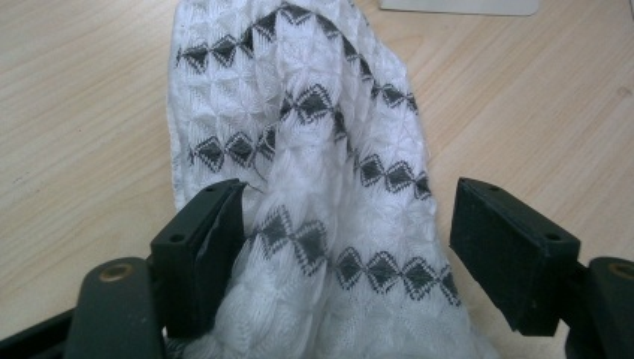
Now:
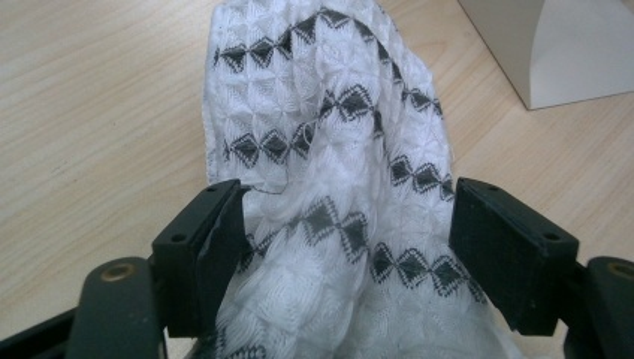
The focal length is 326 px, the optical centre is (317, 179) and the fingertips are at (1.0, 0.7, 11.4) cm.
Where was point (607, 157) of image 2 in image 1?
[588, 148]
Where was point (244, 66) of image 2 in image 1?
[207, 66]
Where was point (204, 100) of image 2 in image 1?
[168, 103]
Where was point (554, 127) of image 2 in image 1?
[533, 120]
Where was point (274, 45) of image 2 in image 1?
[236, 43]
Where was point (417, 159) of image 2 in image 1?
[389, 157]
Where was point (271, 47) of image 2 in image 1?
[233, 45]
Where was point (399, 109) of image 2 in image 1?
[368, 107]
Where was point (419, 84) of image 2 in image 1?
[392, 79]
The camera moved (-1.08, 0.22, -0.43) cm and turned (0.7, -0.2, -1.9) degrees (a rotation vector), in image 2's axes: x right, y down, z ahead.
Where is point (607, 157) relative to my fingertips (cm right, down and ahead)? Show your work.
Same point in image 1: (588, 148)
Lens distortion: small
Without the rotation = (588, 148) rotated by (-0.7, 0.2, 1.9) degrees = (590, 161)
Shift in x = 590 - 607 = -17 px
Pixels from centre = 590 - 317 = 273 px
Depth = (focal length * move right - pixels from centre * move ahead) / shift = (326 * (-1.08) - 273 * (-0.43)) / (-17) = (-352.08 - (-117.39)) / (-17) = -234.69 / (-17) = 13.8 cm
Right of the camera: about 12.5 cm
Down from the camera: about -0.9 cm
From the fingertips = (right, down, depth) - fingertips = (12.5, -0.9, 13.8) - (1.0, 0.7, 11.4) = (11.5, -1.6, 2.4) cm
Between the fingers? no
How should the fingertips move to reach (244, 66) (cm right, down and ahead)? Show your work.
Same point in image 1: (207, 66)
Lens distortion: small
Without the rotation = (207, 66) rotated by (-0.7, 0.2, 1.9) degrees = (212, 67)
Shift in x = 212 - 244 = -32 px
Pixels from centre = 212 - 317 = -105 px
Depth = (focal length * move right - pixels from centre * move ahead) / shift = (326 * (-1.08) - (-105) * (-0.43)) / (-32) = (-352.08 - 45.15) / (-32) = -397.23 / (-32) = 12.4 cm
Right of the camera = (x - centre x) * depth / focal length = (244 - 317) * 12.4 / 326 = -2.8 cm
Down from the camera = (y - centre y) * depth / focal length = (66 - 179) * 12.4 / 326 = -4.3 cm
From the fingertips = (right, down, depth) - fingertips = (-2.8, -4.3, 12.4) - (1.0, 0.7, 11.4) = (-3.8, -5.0, 1.0) cm
Between the fingers? no
